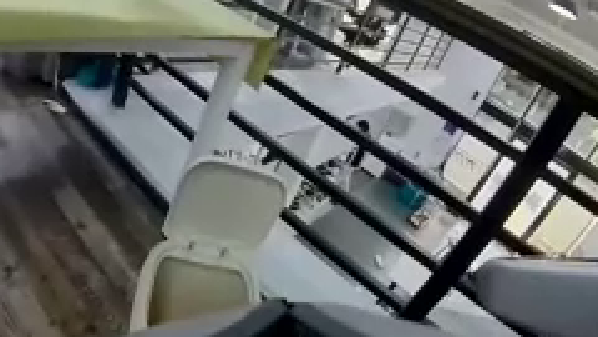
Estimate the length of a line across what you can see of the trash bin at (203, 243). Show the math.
Real span ≈ 19.3 cm
Edges: (162, 239), (256, 263)
Span in pixels = √((256 − 162)² + (263 − 239)²) = 97 px
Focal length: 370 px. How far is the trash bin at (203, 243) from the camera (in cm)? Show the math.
Distance = focal length × real span ÷ span in pixels = 370 × 19.3 ÷ 97 = 73.6 cm
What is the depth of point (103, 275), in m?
0.987
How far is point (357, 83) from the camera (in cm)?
393.9
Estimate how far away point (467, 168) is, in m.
6.397
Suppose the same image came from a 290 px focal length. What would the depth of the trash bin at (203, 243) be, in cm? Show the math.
Distance = focal length × real span ÷ span in pixels = 290 × 19.3 ÷ 97 = 57.7 cm
